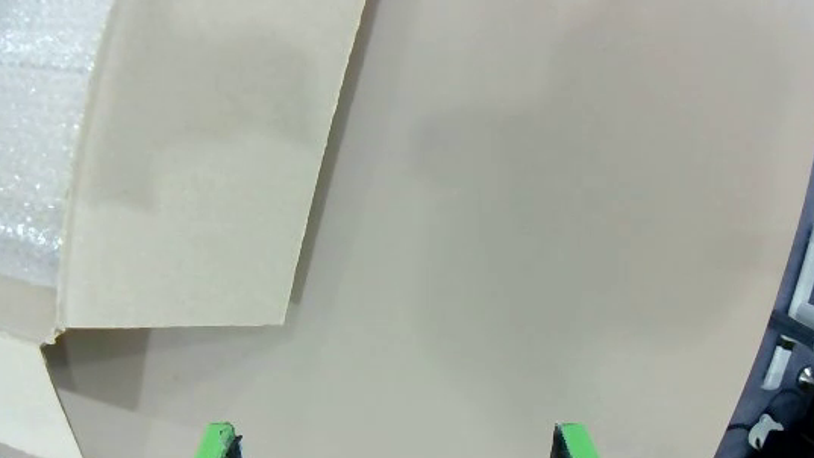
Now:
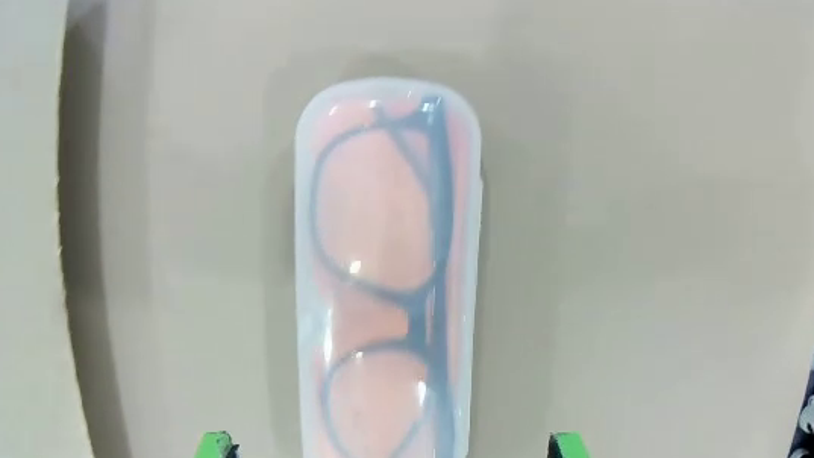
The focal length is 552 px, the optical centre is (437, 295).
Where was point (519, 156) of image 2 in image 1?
[658, 2]
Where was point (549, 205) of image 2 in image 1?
[670, 33]
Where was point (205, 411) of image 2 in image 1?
[427, 88]
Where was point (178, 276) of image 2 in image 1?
out of view
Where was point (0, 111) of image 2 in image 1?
out of view
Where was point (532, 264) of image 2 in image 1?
[656, 62]
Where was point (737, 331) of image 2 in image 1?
[764, 155]
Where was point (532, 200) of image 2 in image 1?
[662, 27]
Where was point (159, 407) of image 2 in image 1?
[392, 77]
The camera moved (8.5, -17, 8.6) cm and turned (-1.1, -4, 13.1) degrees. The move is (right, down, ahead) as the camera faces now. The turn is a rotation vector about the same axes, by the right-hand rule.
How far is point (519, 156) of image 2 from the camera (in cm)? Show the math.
Match in image 1: (658, 2)
Lens distortion: too large to triangulate
Depth ≈ 19.9 cm
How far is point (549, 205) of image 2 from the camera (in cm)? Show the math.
Match in image 1: (670, 33)
Lens distortion: too large to triangulate
Depth ≈ 20.5 cm
